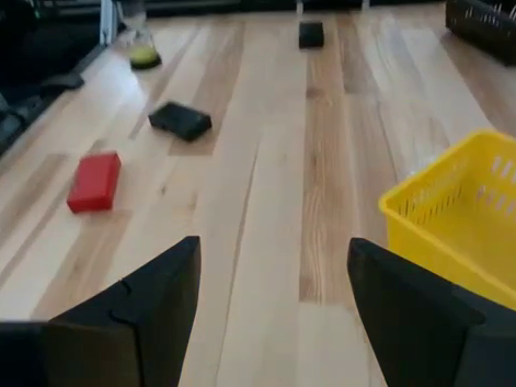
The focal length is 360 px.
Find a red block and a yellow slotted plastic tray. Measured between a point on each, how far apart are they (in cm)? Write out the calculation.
Red block: pixel (91, 196), depth ≈ 29.5 cm
Yellow slotted plastic tray: pixel (488, 215), depth ≈ 25.5 cm
Offset in the image plane ≈ 30.3 cm
Depth offset = 29.5 - 25.5 = 4.0 cm
Straight-line distance = sqrt(offset in the image plane^2 + depth offset^2) = sqrt(30.3^2 + 4.0^2) = 30.6 cm
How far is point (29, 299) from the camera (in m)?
0.25
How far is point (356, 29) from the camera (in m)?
0.53
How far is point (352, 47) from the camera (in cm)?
48.6
